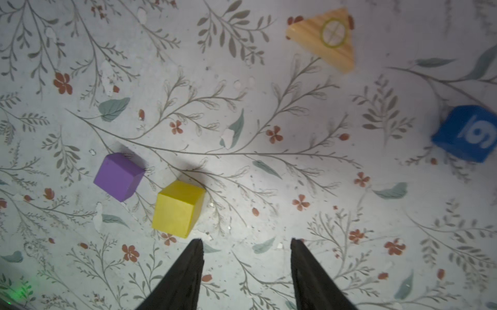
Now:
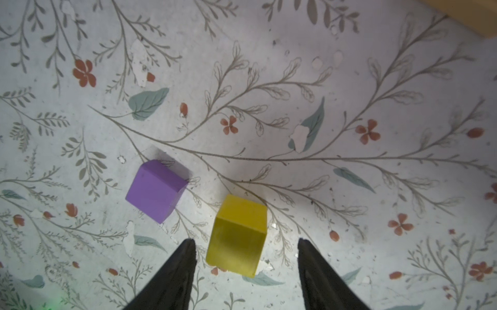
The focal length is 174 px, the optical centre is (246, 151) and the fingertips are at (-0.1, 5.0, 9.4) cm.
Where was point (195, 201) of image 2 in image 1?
[151, 186]
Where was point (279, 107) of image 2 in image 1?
[212, 115]
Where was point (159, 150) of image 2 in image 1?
[122, 145]
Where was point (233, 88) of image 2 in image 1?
[178, 100]
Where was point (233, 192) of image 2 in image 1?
[180, 179]
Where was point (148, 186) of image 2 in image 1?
[112, 173]
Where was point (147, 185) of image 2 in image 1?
[112, 172]
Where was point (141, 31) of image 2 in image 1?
[108, 54]
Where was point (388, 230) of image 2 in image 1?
[292, 206]
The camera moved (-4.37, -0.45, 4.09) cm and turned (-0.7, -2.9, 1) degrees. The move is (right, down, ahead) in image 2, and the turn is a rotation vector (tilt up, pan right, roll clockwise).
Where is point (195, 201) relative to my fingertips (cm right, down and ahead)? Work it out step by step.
Same point in image 1: (151, 186)
Lens distortion: small
With the camera's turn undone = (151, 186) rotated by (0.7, 2.9, -1) degrees = (163, 184)
Parallax in x = 163 - 195 = -32 px
Pixels from centre = 163 - 246 = -83 px
Depth = (focal length * move right - pixels from centre * move ahead) / parallax = (174 * (-4.37) - (-83) * 4.09) / (-32) = (-760.38 - (-339.47)) / (-32) = -420.91 / (-32) = 13.2 cm
Right of the camera ≈ -3.9 cm
Down from the camera ≈ 3.6 cm
Offset = (right, down, depth) - fingertips = (-3.9, 3.6, 13.2) - (-0.1, 5.0, 9.4) = (-3.8, -1.4, 3.8) cm
Between the fingers? no
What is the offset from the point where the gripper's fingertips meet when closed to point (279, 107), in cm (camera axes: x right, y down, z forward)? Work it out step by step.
Same point in image 1: (212, 115)
Lens distortion: small
With the camera's turn undone = (212, 115) rotated by (0.7, 2.9, -1) degrees = (220, 114)
Parallax in x = 220 - 279 = -59 px
Pixels from centre = 220 - 246 = -26 px
Depth = (focal length * move right - pixels from centre * move ahead) / parallax = (174 * (-4.37) - (-26) * 4.09) / (-59) = (-760.38 - (-106.34)) / (-59) = -654.04 / (-59) = 11.1 cm
Right of the camera ≈ 2.1 cm
Down from the camera ≈ -2.6 cm
Offset = (right, down, depth) - fingertips = (2.1, -2.6, 11.1) - (-0.1, 5.0, 9.4) = (2.2, -7.6, 1.7) cm
Between the fingers? no
